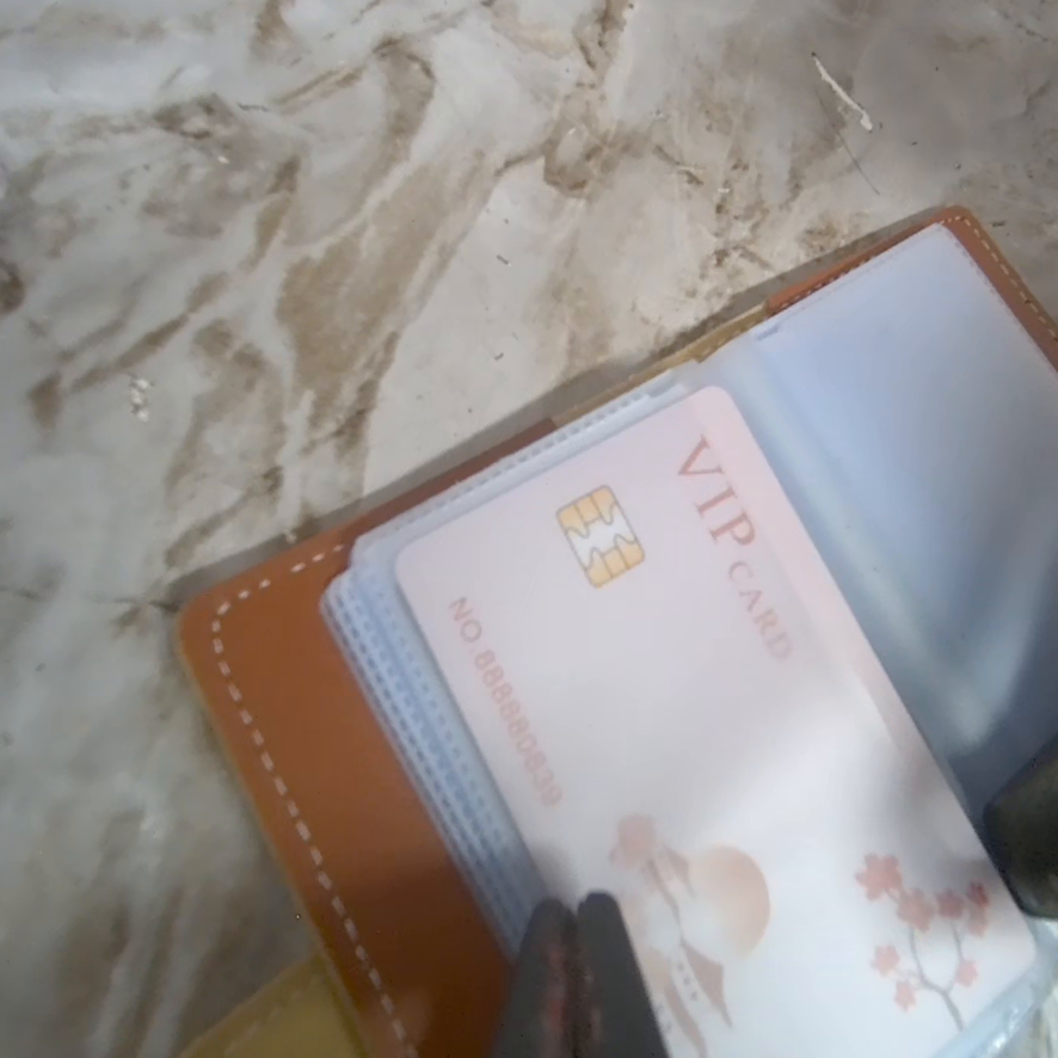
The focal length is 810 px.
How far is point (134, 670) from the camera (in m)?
0.102
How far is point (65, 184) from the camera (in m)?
0.119
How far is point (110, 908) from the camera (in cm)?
9.4
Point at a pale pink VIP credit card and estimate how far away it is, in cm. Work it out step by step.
Location: (711, 763)
Endpoints: (549, 888), (897, 694)
Size in the image = sqrt((897 - 549)^2 + (888 - 694)^2) = 398 px
True size: about 5.4 cm
Depth = focal length * true size / size in the image = 810 * 5.4 / 398 = 11.0 cm
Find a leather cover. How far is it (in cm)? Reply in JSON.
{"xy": [416, 957], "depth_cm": 9.4}
